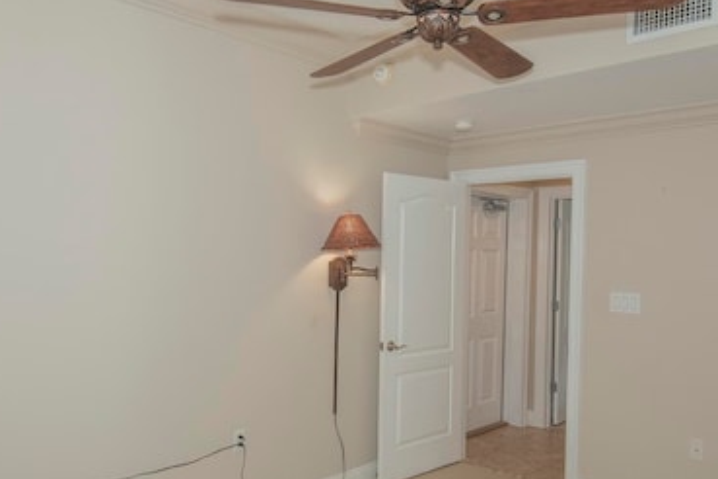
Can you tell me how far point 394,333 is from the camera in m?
3.81

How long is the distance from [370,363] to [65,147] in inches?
90.3

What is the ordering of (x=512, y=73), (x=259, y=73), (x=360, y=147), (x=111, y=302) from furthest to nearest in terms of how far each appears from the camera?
(x=360, y=147) > (x=259, y=73) > (x=111, y=302) > (x=512, y=73)

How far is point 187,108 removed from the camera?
2.89 meters

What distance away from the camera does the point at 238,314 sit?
3103 mm

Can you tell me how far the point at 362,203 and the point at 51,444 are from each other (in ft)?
7.36

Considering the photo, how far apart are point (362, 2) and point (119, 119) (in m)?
1.28

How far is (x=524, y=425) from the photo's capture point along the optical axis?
5.29 metres

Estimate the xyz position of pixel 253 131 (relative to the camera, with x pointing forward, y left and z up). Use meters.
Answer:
(3.18, 0.58, 0.59)

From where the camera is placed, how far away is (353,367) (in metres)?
3.75

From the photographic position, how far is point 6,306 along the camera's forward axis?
2.31 meters

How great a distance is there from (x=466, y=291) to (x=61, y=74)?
2.98 meters

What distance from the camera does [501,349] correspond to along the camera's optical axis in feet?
17.6

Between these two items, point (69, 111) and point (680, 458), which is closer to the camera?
point (69, 111)

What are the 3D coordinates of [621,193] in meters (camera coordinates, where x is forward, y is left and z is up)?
(3.60, -1.61, 0.27)

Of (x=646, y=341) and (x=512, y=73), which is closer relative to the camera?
(x=512, y=73)

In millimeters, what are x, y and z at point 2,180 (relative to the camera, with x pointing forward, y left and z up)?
(2309, 1444, 237)

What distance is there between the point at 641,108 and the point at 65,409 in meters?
3.33

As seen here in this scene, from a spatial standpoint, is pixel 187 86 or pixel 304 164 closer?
pixel 187 86

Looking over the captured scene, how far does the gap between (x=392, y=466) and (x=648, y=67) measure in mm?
2774

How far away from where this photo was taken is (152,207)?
276 cm

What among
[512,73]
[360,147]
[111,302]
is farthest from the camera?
[360,147]

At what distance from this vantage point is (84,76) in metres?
2.54
